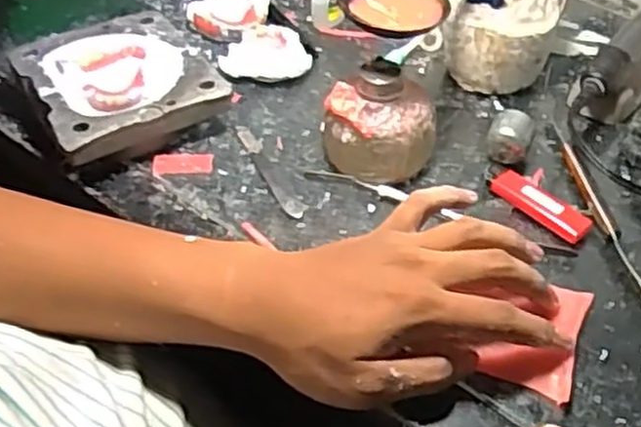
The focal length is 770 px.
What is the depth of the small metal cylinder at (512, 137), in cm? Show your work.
Edges: (509, 108), (509, 166)
Real span ~ 4.1 cm
Span in the image = 166 - 108 = 58 px
Distance from the camera = focal length * real span / span in the image = 770 * 4.1 / 58 = 54.4 cm
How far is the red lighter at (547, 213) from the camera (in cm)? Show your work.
Edges: (495, 176), (586, 236)
Real span ~ 7.3 cm
Span in the image = sqrt((586 - 495)**2 + (236 - 176)**2) = 109 px
Distance from the camera = focal length * real span / span in the image = 770 * 7.3 / 109 = 51.6 cm
